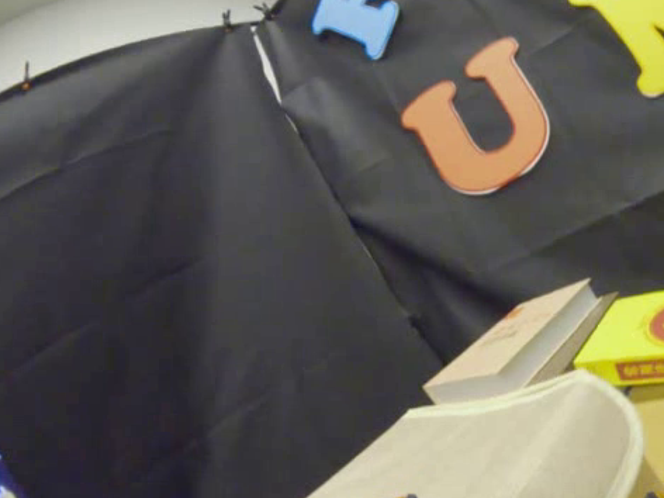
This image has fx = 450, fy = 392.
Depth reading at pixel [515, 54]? 77.1 cm
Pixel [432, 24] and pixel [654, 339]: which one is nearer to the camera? pixel [654, 339]
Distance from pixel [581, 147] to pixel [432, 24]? 49.6 cm
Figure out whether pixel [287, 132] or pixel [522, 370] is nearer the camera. pixel [522, 370]
